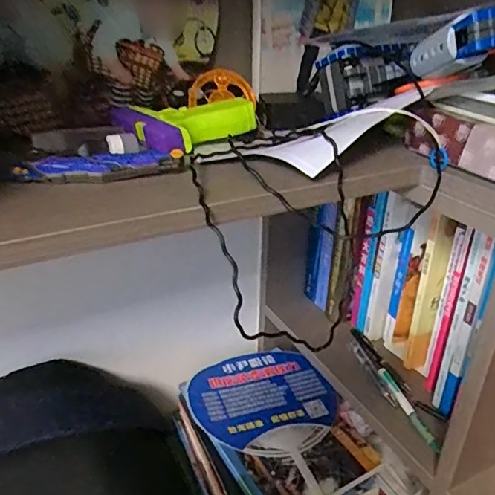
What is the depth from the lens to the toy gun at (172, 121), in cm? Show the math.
Edges: (123, 131), (250, 86)
Actual size across the view ≈ 13.1 cm
Apparent size = √((250 − 123)² + (131 − 86)²) = 135 px
Focal length ≈ 470 px
Depth = focal length × actual size ÷ apparent size = 470 × 13.1 ÷ 135 = 45.6 cm
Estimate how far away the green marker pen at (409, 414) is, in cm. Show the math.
Edges: (379, 368), (438, 453)
Actual size across the view ≈ 12.3 cm
Apparent size = √((438 − 379)² + (453 − 368)²) = 103 px
Depth = focal length × actual size ÷ apparent size = 470 × 12.3 ÷ 103 = 56.1 cm
